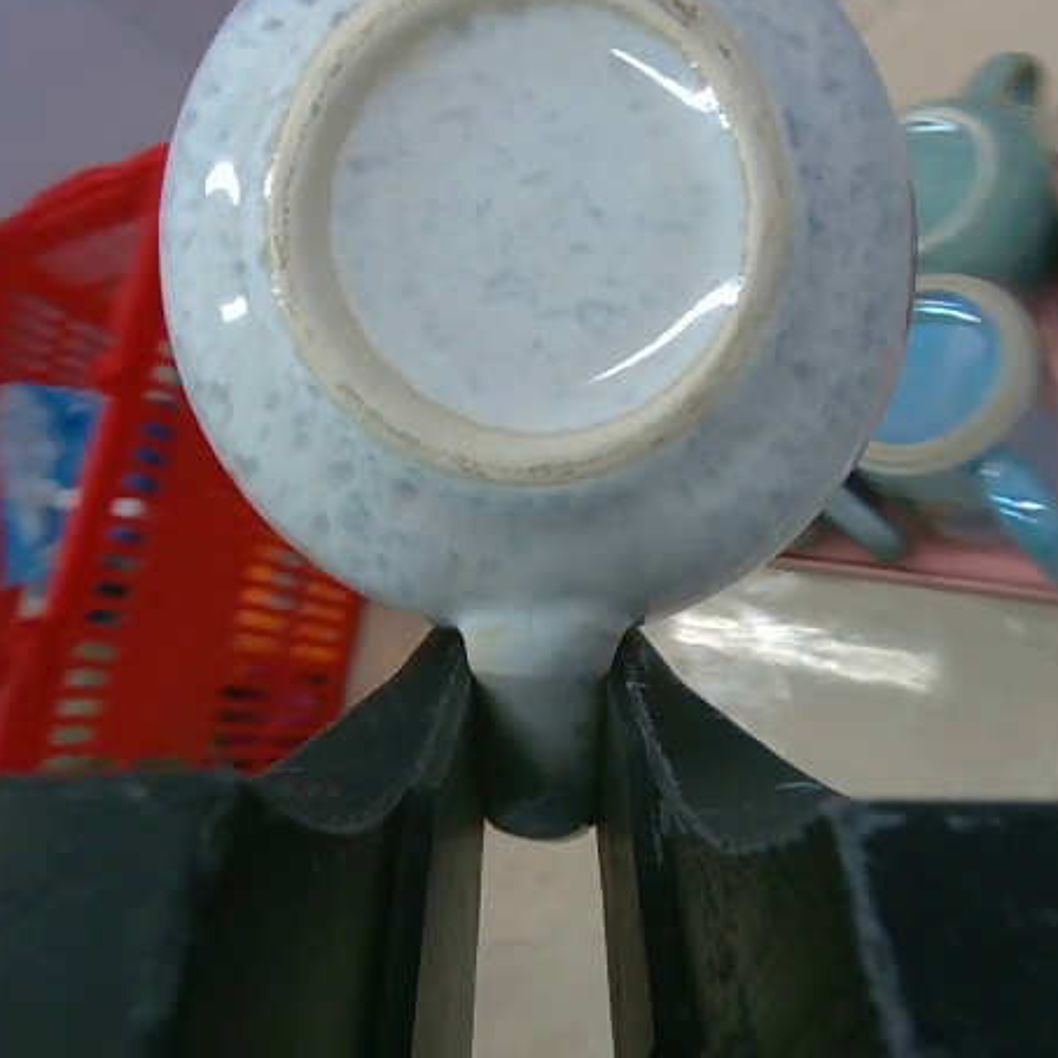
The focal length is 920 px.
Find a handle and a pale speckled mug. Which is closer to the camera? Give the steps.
Handle: pixel (1028, 510), depth ≈ 32.7 cm
Pale speckled mug: pixel (540, 218), depth ≈ 9.9 cm
Depths: 9.9 < 32.7
Answer: pale speckled mug
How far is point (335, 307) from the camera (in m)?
0.099
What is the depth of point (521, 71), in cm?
9.8
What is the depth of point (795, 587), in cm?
47.5
